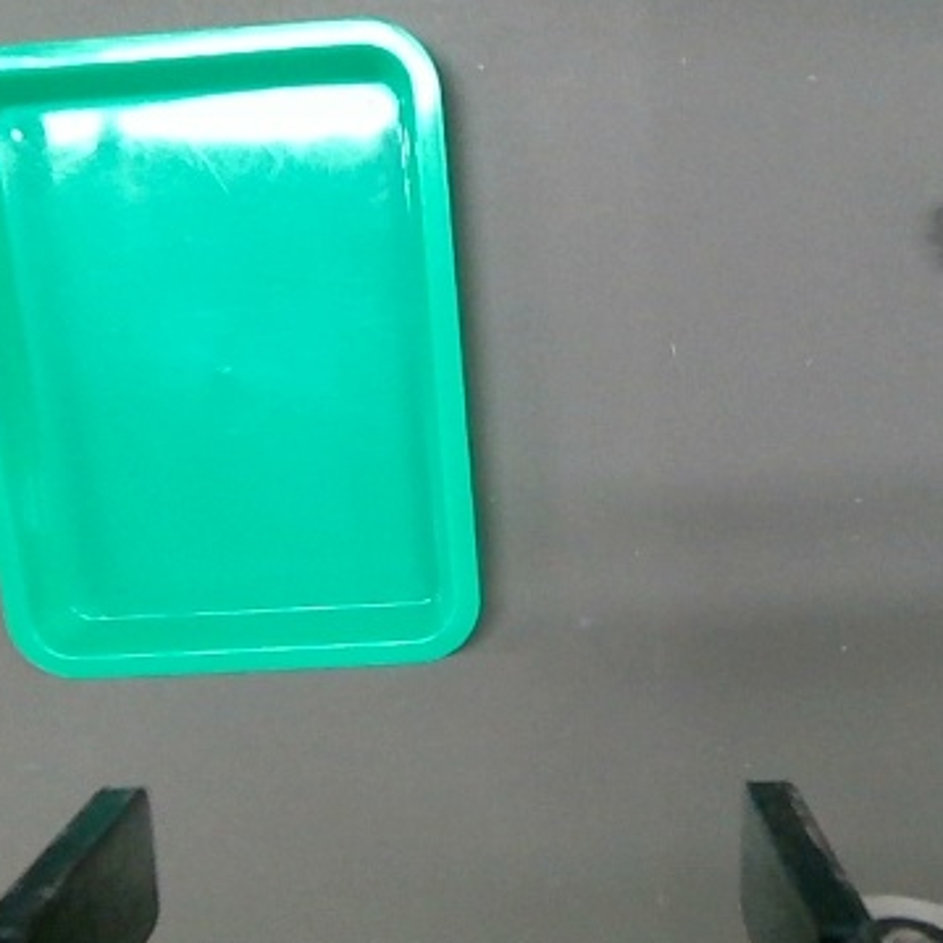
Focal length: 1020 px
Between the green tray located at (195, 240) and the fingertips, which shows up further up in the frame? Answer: the green tray located at (195, 240)
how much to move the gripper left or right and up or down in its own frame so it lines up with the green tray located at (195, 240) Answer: 6.3 in left and 5.9 in up
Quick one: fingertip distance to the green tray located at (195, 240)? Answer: around 17.6 in
